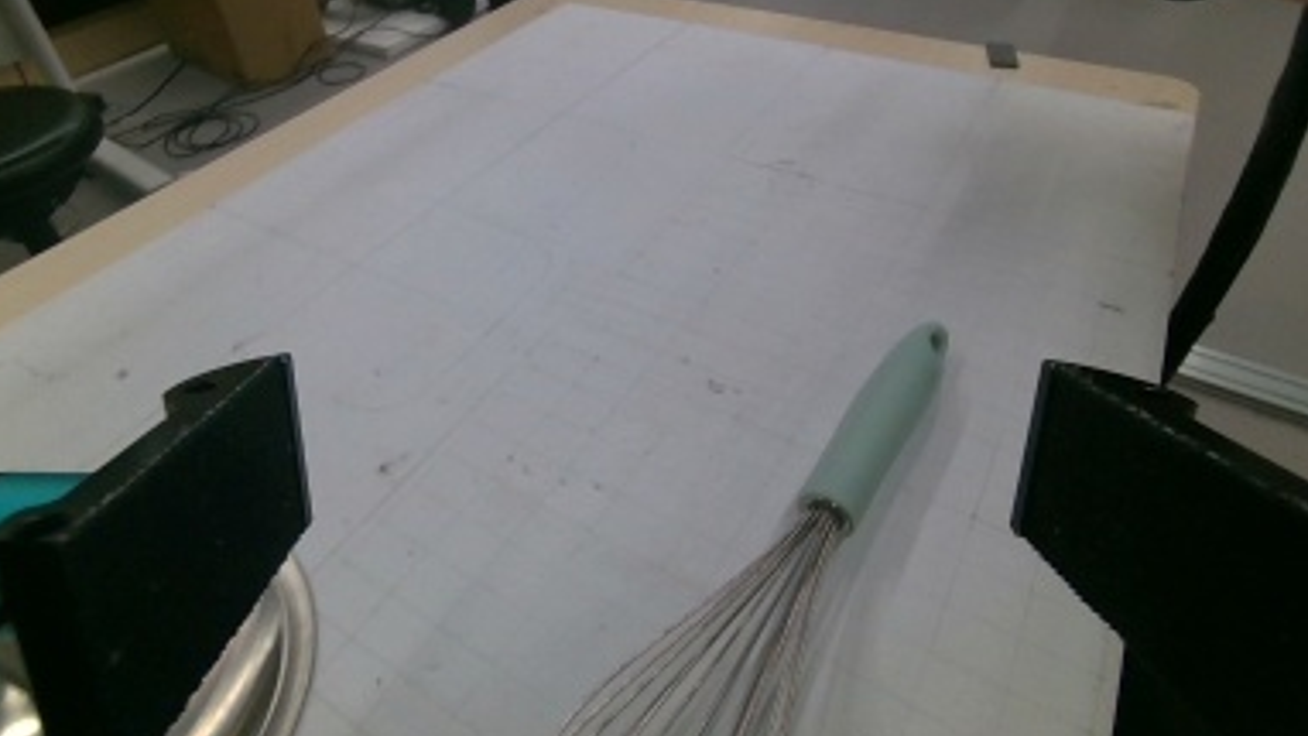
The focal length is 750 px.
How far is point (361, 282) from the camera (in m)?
0.400
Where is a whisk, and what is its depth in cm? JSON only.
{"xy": [700, 696], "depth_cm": 23.4}
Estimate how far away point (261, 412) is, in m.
0.079
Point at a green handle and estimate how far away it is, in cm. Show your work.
Position in the image: (895, 395)
Endpoints: (854, 404), (908, 435)
Size in pixels = √((908 − 854)² + (435 − 404)²) = 62 px
Actual size ≈ 2.3 cm
Distance = focal length × actual size / size in pixels = 750 × 2.3 / 62 = 27.8 cm
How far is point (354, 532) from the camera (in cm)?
28.6
